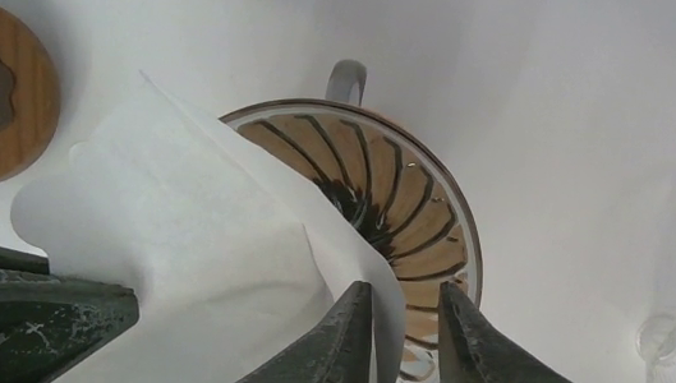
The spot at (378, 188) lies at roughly nineteen centimetres from the camera.
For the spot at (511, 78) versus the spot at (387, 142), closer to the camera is the spot at (387, 142).
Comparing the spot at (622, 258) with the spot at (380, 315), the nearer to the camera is the spot at (380, 315).
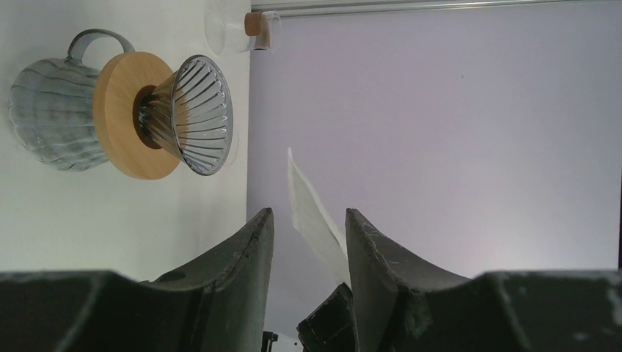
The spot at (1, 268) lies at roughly twenty-seven centimetres from the camera.
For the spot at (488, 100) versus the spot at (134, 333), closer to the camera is the spot at (134, 333).
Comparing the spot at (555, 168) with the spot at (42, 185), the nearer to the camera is the spot at (42, 185).
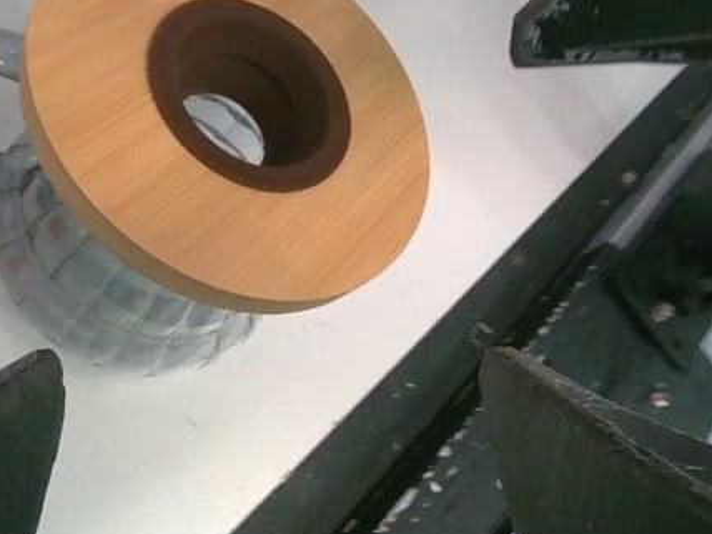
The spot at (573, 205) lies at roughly forty-five centimetres from the camera.
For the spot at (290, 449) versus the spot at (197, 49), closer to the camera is the spot at (197, 49).
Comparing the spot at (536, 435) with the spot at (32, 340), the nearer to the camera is the spot at (536, 435).
